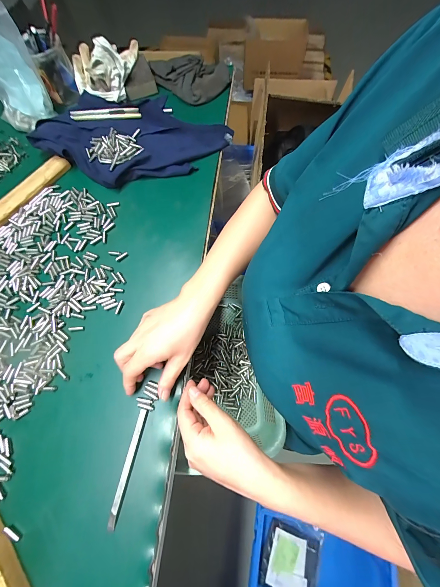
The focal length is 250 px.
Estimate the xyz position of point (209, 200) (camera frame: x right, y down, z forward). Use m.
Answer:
(-0.017, -0.162, 0.437)

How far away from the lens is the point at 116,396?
32.9cm

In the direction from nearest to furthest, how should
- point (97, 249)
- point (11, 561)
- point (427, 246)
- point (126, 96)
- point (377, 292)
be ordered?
1. point (427, 246)
2. point (377, 292)
3. point (11, 561)
4. point (97, 249)
5. point (126, 96)

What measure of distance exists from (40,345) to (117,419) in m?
0.15

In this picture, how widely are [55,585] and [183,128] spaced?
0.68 m

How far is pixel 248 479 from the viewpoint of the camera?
0.801 ft

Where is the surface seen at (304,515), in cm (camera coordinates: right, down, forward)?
(8.1, 21.3, 24.1)

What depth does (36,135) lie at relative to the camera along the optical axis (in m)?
0.45

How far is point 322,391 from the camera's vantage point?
0.631 ft

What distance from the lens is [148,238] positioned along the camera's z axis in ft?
1.38

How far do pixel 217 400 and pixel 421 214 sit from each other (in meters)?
0.40

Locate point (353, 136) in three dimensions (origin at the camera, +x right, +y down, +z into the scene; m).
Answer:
(0.109, -0.129, 0.206)

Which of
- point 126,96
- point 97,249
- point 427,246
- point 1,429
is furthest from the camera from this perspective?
point 126,96

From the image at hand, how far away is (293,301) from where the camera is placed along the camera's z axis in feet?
0.70

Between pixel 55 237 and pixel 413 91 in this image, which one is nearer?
pixel 413 91

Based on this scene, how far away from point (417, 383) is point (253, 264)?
0.17 meters

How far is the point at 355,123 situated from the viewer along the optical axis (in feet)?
0.68

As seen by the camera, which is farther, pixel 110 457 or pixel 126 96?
pixel 126 96

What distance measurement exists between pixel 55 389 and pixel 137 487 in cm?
16.4

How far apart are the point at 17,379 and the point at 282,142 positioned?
83.9 cm

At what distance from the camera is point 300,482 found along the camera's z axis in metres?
0.25

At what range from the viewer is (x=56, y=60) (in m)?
0.49

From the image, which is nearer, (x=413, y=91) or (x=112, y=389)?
(x=413, y=91)
